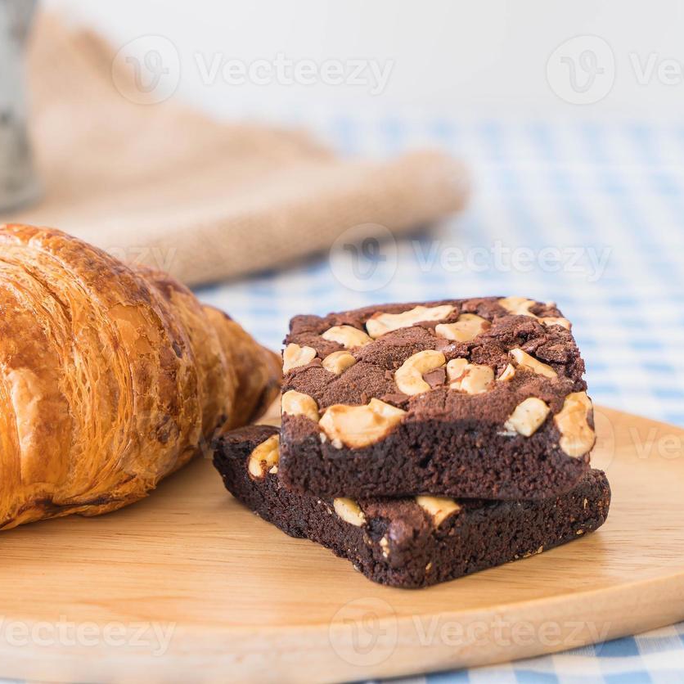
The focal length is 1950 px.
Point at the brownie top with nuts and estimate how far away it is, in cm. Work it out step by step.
Position in the image: (437, 357)
Edges: (283, 357), (581, 357)
Size in pixels = 581 − 283 = 298 px
Real size ≈ 7.9 cm
Depth = focal length × real size / size in pixels = 1950 × 7.9 / 298 = 51.7 cm
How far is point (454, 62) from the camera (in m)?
1.08
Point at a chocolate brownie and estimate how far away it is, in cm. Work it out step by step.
Position in the image: (409, 523)
Edges: (229, 491), (596, 527)
Size in pixels = √((596 − 229)² + (527 − 491)²) = 369 px
Real size ≈ 9.4 cm
Depth = focal length × real size / size in pixels = 1950 × 9.4 / 369 = 49.7 cm
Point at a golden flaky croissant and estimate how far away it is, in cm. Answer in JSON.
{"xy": [31, 398], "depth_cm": 49.7}
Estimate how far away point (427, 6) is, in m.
1.06
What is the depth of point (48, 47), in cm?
95.8
